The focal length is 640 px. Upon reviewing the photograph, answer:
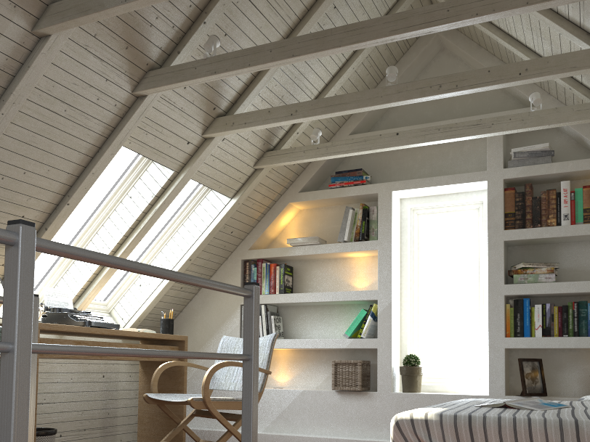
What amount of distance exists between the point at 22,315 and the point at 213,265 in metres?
3.72

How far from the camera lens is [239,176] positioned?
414 cm

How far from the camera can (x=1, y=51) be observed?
8.36ft

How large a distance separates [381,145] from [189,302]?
1.92m

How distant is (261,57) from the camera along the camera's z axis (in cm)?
284

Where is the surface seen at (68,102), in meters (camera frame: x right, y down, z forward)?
(-1.00, -0.51, 2.90)

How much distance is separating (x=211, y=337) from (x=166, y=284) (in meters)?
0.60

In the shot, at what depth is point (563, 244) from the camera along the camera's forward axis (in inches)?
157

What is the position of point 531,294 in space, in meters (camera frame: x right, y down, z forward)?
(1.40, 0.44, 3.81)

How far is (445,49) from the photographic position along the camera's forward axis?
4603 mm

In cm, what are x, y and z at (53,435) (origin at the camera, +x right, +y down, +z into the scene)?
(-125, 110, 315)

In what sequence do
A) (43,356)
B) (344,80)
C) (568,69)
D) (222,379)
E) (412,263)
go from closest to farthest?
(568,69)
(43,356)
(222,379)
(344,80)
(412,263)

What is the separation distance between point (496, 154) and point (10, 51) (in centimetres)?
280

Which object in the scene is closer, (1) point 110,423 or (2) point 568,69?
(2) point 568,69

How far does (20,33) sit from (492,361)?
300cm

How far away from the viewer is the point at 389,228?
427cm

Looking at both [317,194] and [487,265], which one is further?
[317,194]

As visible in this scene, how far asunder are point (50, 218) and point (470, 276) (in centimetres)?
268

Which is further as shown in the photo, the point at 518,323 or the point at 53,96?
the point at 518,323

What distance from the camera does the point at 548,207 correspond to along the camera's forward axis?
3.92 m

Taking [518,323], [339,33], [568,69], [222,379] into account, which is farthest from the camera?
[518,323]

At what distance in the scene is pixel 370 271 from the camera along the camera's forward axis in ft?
14.7

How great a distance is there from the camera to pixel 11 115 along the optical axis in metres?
2.70
